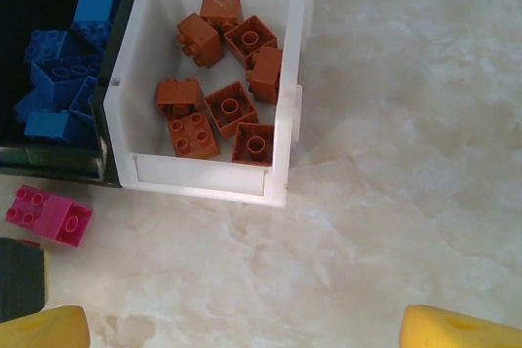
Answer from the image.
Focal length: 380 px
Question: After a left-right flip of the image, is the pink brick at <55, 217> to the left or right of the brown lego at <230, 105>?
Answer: right

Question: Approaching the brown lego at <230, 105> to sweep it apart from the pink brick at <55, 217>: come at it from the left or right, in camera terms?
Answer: left

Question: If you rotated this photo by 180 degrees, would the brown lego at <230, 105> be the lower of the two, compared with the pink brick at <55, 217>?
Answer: yes

